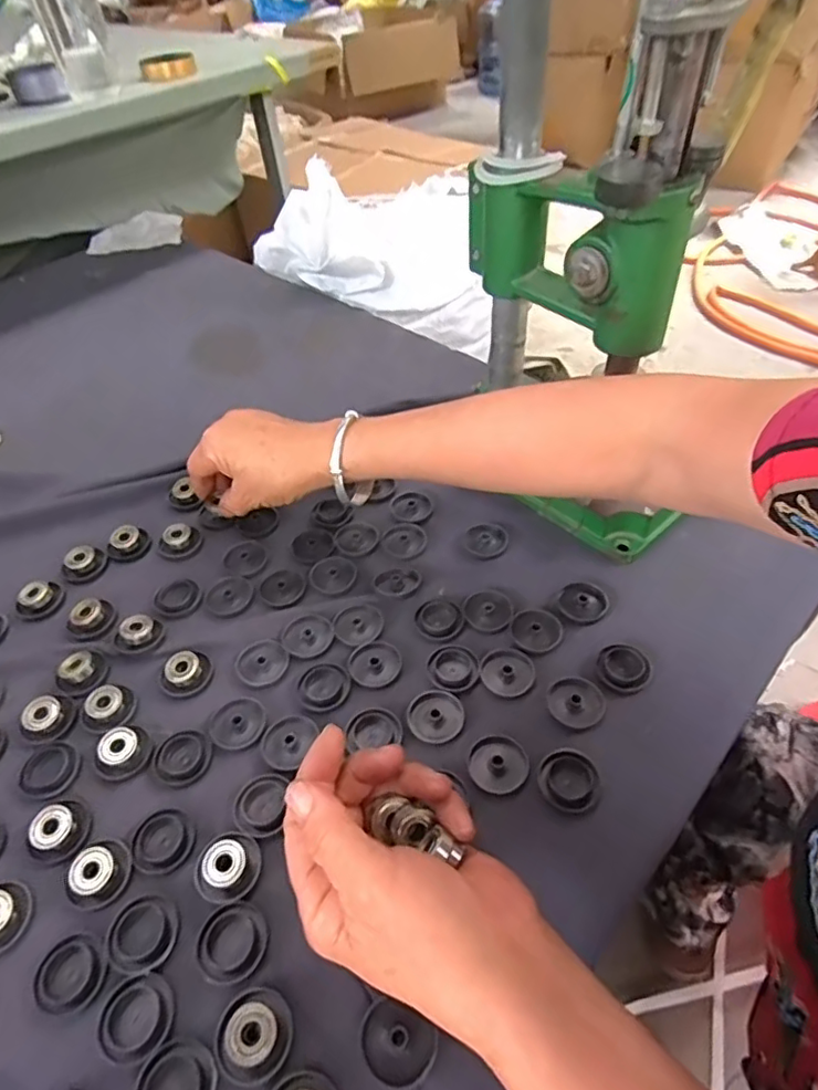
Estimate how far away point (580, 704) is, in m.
0.373
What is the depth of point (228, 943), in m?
0.295
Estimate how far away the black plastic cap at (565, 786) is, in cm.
34.5
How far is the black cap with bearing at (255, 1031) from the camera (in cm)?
27.2
